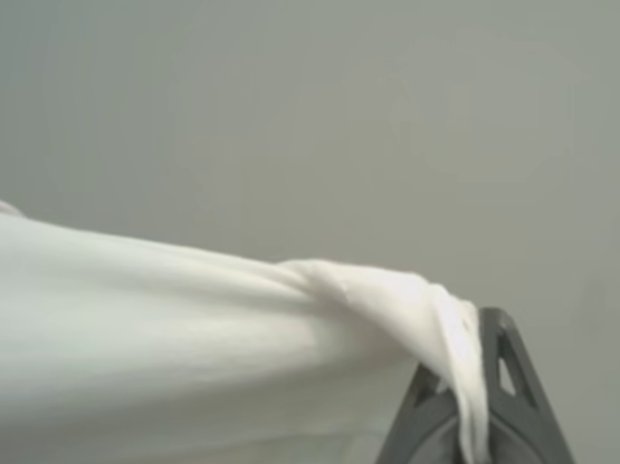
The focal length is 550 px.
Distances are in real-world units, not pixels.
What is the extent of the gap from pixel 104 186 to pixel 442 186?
0.256 m

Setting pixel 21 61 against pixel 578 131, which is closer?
pixel 578 131

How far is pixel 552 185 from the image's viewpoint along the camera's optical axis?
363 millimetres

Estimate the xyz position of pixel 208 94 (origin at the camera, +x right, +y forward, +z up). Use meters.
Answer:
(-0.068, 0.423, 0.096)

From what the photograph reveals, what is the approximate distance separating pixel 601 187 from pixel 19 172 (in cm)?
43.8

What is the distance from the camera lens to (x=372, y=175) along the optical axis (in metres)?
0.401

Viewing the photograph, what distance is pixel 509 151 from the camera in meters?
0.365

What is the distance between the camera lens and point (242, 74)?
410 mm

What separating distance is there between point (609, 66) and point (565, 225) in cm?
11.3

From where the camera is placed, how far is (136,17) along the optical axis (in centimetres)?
42.2

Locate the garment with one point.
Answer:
(132, 339)

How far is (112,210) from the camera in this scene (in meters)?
0.466

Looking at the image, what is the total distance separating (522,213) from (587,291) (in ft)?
0.269

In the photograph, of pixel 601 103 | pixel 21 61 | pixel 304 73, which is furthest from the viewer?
pixel 21 61

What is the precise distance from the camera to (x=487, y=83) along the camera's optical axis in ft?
1.176

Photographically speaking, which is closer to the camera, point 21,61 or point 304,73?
point 304,73

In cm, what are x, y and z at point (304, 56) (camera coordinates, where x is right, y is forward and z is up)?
(-0.2, 39.4, 11.9)

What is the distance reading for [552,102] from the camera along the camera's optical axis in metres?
0.347
